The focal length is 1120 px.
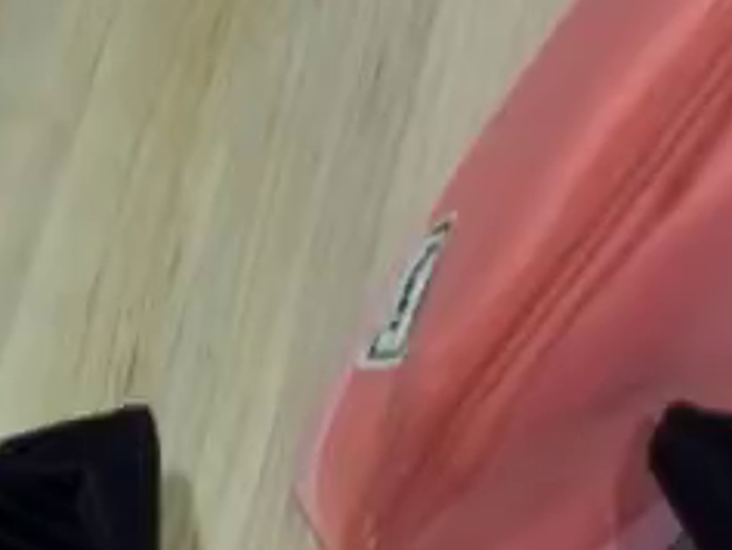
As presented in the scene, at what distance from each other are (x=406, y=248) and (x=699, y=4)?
10.1 cm

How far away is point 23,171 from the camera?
314 millimetres

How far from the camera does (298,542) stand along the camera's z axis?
276 millimetres

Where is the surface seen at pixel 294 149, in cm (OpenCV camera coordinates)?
(-2.0, -3.4, 31.4)

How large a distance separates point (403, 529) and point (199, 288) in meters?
0.11

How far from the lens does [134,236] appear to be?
306mm

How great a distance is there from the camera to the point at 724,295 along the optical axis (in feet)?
0.80

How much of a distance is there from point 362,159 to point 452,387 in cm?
11.9

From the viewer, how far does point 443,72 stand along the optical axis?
0.32 m

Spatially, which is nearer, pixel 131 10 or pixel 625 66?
pixel 625 66

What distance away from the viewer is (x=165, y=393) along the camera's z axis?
29.0 centimetres

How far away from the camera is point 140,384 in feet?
0.95

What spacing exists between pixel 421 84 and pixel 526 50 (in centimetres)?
2.9

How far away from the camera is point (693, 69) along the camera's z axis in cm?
22.2

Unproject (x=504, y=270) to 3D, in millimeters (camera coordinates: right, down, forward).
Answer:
(24, -1, 210)

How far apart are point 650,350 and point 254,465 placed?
0.10 metres

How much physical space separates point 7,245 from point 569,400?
166mm

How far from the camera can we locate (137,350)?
11.58 inches

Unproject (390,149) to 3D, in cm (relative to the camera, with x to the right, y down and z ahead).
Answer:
(0.6, -3.3, 31.4)
